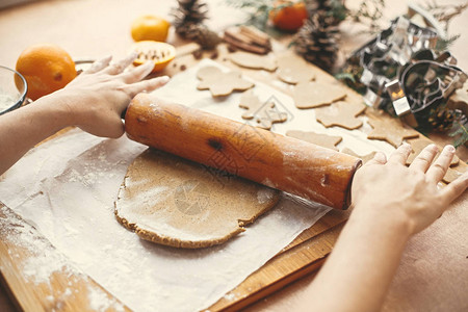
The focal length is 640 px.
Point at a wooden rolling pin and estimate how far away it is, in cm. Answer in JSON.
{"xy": [243, 150], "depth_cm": 72.1}
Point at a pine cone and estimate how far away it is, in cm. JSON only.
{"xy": [318, 41], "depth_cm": 95.7}
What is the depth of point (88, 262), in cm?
66.5
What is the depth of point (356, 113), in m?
0.85
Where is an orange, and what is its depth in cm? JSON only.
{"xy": [45, 69], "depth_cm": 81.2}
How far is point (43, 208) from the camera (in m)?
0.71
